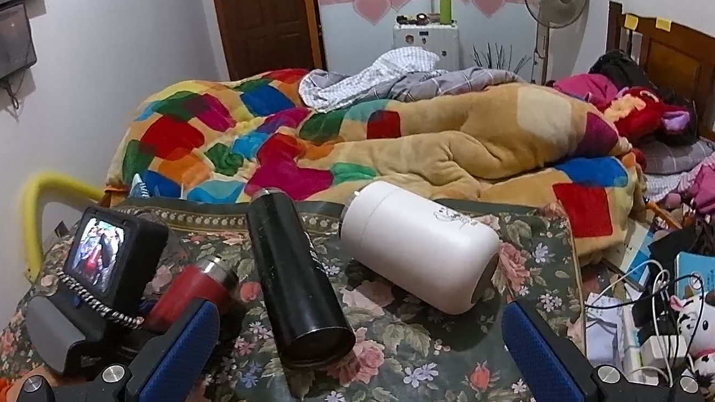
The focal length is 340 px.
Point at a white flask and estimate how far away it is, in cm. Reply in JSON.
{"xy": [436, 252], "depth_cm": 25.7}
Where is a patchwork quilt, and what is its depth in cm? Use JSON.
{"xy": [200, 141], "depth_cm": 76.4}
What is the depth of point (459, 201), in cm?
52.2
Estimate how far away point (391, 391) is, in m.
0.24
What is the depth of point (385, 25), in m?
1.87
